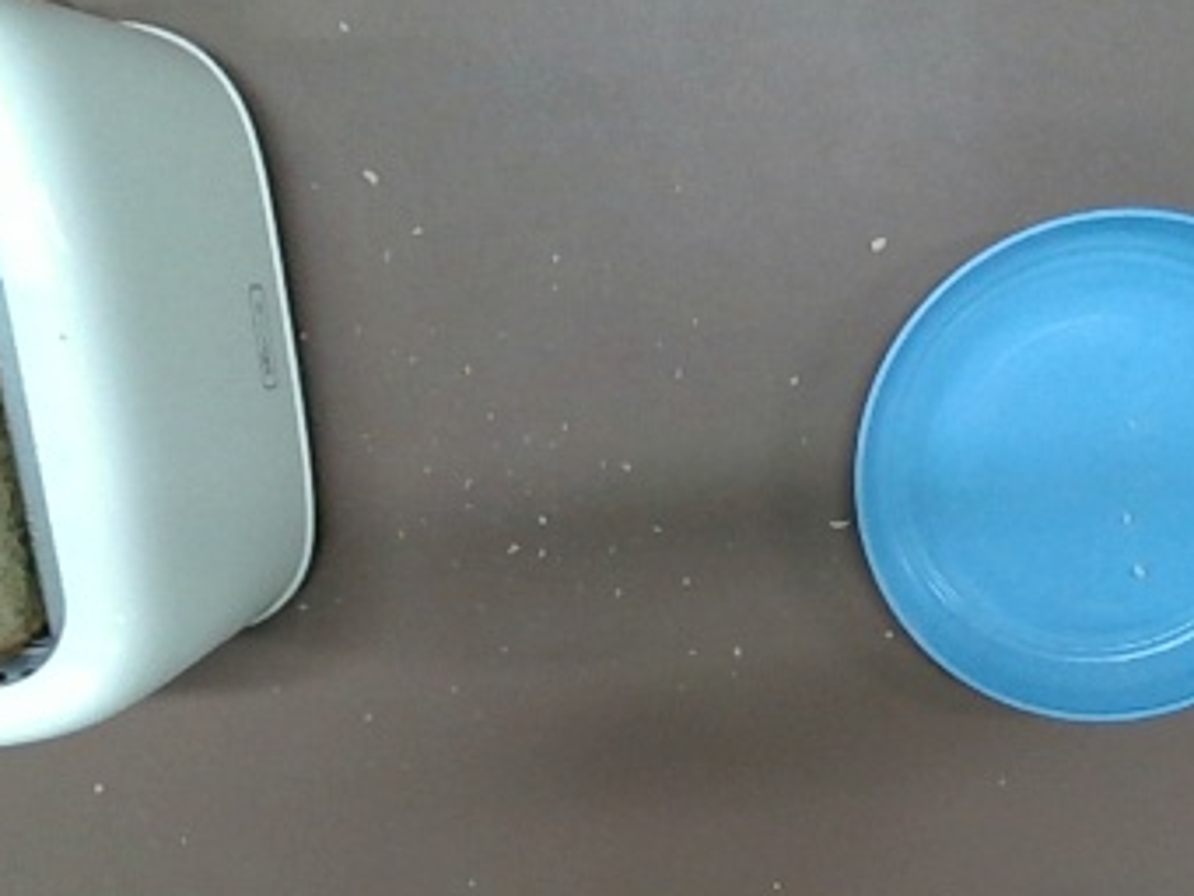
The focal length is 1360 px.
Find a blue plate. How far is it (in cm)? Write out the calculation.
Position in the image: (1118, 446)
Endpoints: (1115, 211), (1115, 719)
Size in the image = 719 − 211 = 508 px
Physical size ≈ 19.9 cm
Distance from the camera = focal length × physical size ÷ size in the image = 1360 × 19.9 ÷ 508 = 53.3 cm
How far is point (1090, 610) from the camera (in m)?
0.550
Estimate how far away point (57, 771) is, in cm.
58.3
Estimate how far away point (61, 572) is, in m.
0.393
